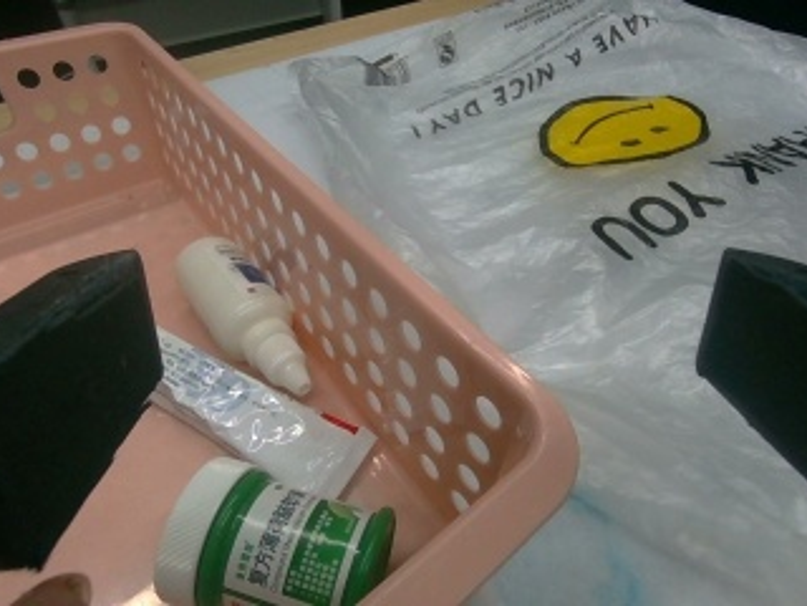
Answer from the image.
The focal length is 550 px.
Prompt: Is the horizontal gap from the green-labelled jar to the left edge bigger than half the image width?
a) no b) yes
Response: a) no

Prompt: If the camera pans right, does the green-labelled jar leave the frame earlier or later than whatever is at the centre right now?
a) later b) earlier
Response: b) earlier

Prompt: If we cropped this photo down to only its left half, would the small white bottle near 238,304 still be in it?
a) no b) yes
Response: b) yes

Prompt: Suppose someone pokes the tube so it slides left in the picture; does it go away from the centre or toward the centre of the frame?
a) away from the centre b) toward the centre
Response: a) away from the centre

